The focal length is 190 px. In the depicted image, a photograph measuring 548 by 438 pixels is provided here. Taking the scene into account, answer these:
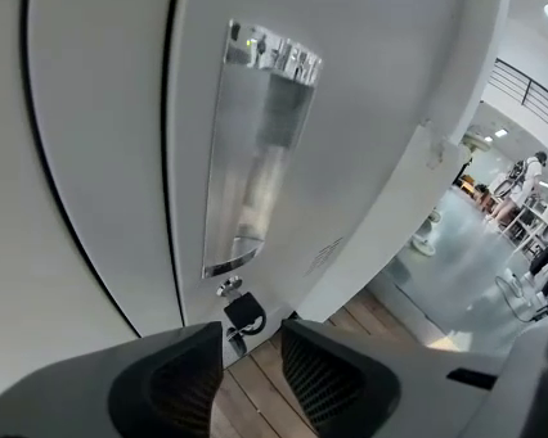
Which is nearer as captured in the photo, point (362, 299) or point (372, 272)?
point (372, 272)

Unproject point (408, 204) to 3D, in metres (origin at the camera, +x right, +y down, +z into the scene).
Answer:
(0.184, -0.021, 0.244)

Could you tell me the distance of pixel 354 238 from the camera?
30.3 cm

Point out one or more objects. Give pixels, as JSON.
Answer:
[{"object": "black key tag", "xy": [245, 315]}, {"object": "chrome handle", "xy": [254, 150]}]

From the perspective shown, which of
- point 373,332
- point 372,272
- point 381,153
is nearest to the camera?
point 381,153

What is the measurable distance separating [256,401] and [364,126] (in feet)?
2.224

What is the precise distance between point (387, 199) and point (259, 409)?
2.051 feet

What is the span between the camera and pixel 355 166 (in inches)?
6.20

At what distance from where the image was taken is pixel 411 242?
81.5 centimetres

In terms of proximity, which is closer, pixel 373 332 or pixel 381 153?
pixel 381 153

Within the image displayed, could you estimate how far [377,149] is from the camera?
166 mm

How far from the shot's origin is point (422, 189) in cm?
22.8

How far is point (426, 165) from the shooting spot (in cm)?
21.4

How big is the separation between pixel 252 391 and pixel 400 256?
81.2 cm

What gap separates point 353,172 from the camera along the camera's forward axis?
16.2cm

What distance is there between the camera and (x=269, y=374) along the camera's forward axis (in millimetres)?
500

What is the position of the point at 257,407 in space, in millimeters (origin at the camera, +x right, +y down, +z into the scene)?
(-31, 544, 419)

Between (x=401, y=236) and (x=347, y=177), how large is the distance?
0.173m
